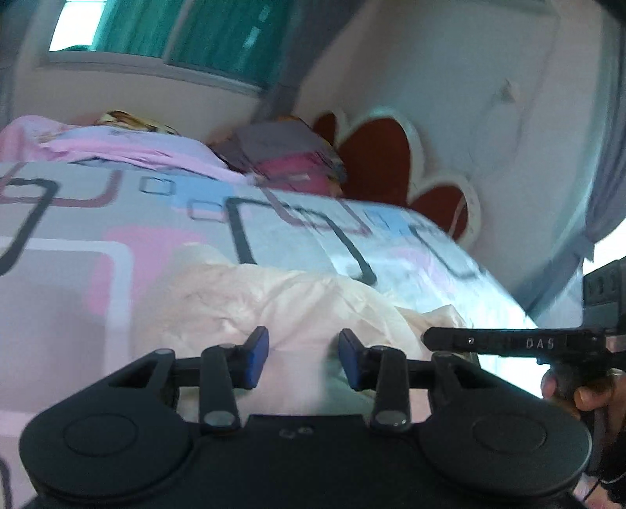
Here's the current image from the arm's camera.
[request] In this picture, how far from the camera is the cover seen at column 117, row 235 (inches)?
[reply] I'd estimate 12.5 in.
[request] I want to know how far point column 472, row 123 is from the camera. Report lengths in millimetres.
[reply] About 1050 mm.
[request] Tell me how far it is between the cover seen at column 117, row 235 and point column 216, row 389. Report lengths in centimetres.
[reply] Estimated: 33.3 cm.
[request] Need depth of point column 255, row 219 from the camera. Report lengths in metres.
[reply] 0.483 m or so.
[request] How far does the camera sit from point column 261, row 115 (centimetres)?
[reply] 174.6 cm, roughly.
